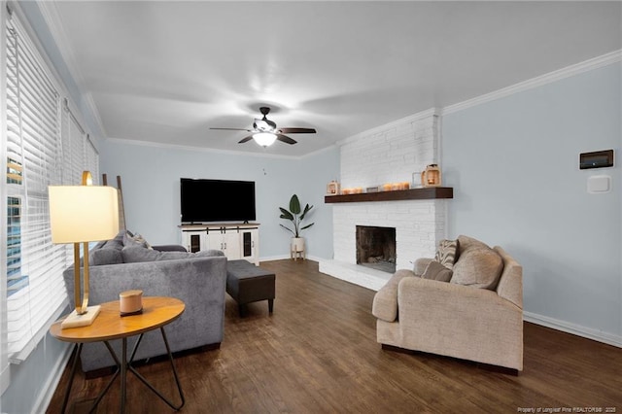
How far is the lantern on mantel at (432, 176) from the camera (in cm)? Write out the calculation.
Edges: (431, 163), (431, 186)
True size ≈ 28.0 cm
Size in the image = 186 − 163 = 23 px
Focal length ≈ 310 px
Depth = focal length × true size ÷ size in the image = 310 × 28.0 ÷ 23 = 377.4 cm
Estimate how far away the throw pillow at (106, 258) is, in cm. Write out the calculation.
Edges: (89, 258), (122, 255)
True size ≈ 24.5 cm
Size in the image = √((122 − 89)² + (258 − 255)²) = 33 px
Depth = focal length × true size ÷ size in the image = 310 × 24.5 ÷ 33 = 230.2 cm
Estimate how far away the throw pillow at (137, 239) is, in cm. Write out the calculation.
Edges: (123, 243), (151, 246)
True size ≈ 27.5 cm
Size in the image = √((151 − 123)² + (246 − 243)²) = 28 px
Depth = focal length × true size ÷ size in the image = 310 × 27.5 ÷ 28 = 304.5 cm
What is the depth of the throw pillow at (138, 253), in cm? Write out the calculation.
Edges: (121, 255), (159, 252)
True size ≈ 29.8 cm
Size in the image = √((159 − 121)² + (255 − 252)²) = 38 px
Depth = focal length × true size ÷ size in the image = 310 × 29.8 ÷ 38 = 243.1 cm
